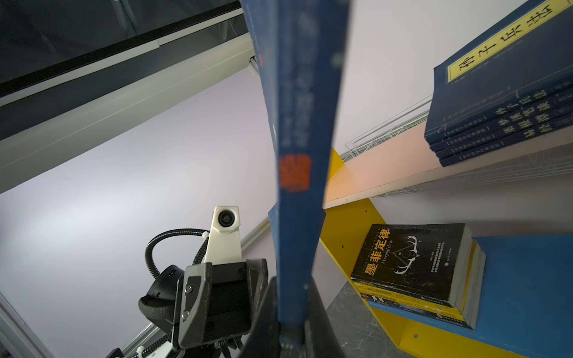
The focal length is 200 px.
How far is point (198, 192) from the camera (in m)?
0.733
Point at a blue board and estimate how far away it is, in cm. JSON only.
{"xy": [524, 315], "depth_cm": 28.4}
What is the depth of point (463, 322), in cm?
30.5
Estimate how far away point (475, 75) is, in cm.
20.0
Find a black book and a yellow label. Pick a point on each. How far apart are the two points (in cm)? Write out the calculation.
Black book: at (412, 260), depth: about 39.0 cm
Yellow label: at (488, 47), depth: about 20.7 cm
Offset across the image: about 28.3 cm
Depth offset = 39.0 - 20.7 = 18.3 cm
Straight-line distance = sqrt(offset across the image^2 + depth offset^2) = sqrt(28.3^2 + 18.3^2) = 33.7 cm
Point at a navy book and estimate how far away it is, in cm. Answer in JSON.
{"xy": [512, 67], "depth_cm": 16.7}
